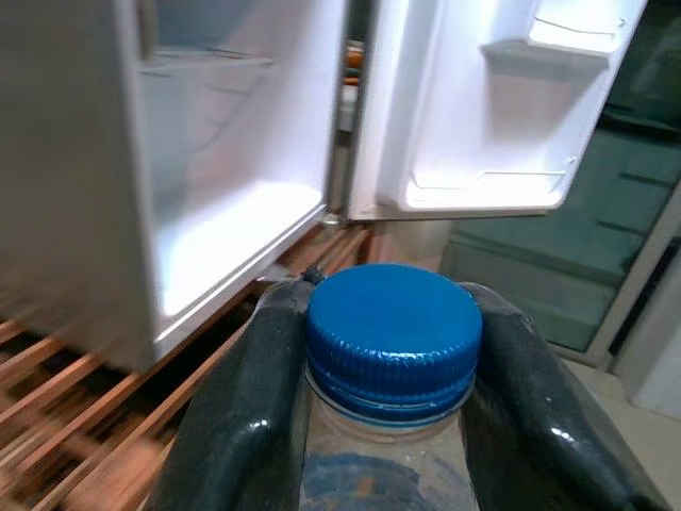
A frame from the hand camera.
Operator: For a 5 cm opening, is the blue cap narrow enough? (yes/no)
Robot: yes
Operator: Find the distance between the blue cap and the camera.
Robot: ~6.9 cm
